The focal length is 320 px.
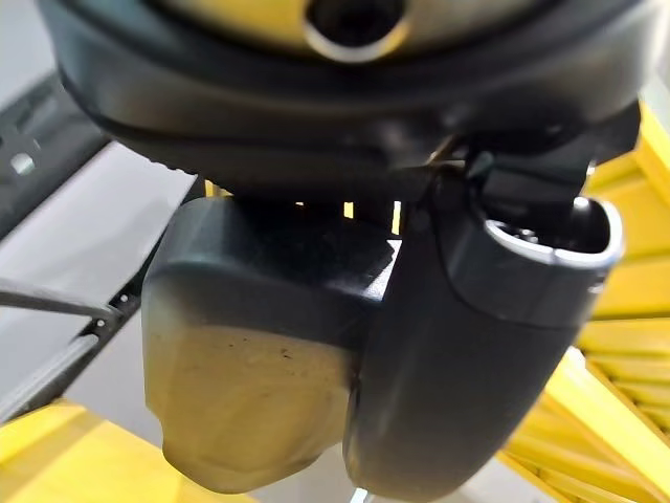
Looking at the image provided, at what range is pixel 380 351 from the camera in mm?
82

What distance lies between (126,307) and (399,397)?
65.3cm

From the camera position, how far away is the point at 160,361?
92 millimetres

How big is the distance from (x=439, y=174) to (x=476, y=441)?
68 millimetres

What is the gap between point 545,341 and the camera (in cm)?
6.5

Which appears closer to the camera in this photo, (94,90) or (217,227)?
(94,90)

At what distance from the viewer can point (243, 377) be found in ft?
0.301

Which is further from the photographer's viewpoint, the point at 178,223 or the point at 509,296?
the point at 178,223

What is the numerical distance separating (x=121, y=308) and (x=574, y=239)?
69.1 centimetres

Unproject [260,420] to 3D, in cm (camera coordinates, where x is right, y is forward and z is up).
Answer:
(-2.8, 10.4, -4.9)

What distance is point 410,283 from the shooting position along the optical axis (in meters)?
0.070

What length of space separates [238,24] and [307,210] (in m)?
0.052

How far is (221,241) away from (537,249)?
0.069 meters

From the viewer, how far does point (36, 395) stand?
1.597 feet

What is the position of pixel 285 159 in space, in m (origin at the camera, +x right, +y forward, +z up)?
(-0.012, 0.060, 0.020)

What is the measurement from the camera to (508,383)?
0.072 meters

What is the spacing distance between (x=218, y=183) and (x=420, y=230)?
0.156 feet

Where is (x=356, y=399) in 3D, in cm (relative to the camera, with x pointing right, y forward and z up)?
(0.2, 9.5, -3.9)

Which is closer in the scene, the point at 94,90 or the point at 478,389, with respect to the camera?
the point at 94,90

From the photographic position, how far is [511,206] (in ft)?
0.198

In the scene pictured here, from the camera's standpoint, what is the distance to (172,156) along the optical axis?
2.39 inches
